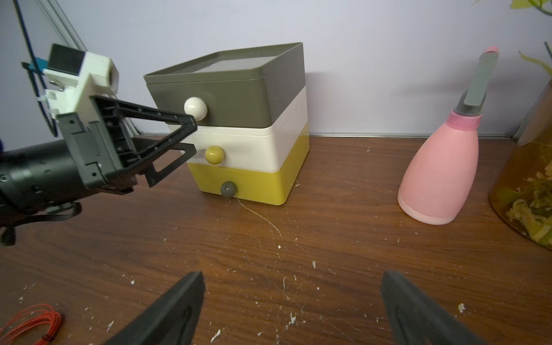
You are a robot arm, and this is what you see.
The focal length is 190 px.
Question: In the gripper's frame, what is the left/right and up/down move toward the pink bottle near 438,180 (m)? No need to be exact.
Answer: right 0.20 meters, down 0.03 meters

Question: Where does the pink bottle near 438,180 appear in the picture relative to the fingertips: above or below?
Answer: above

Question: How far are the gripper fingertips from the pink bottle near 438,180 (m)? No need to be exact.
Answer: 0.26 meters

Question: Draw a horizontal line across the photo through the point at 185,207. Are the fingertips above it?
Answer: no

